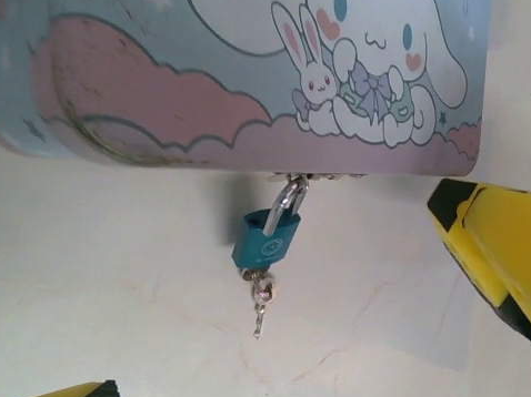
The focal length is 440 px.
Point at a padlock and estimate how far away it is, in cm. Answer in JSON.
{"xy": [264, 243], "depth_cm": 17.7}
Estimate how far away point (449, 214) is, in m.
0.180
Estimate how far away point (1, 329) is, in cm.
13.3
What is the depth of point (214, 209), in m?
0.185
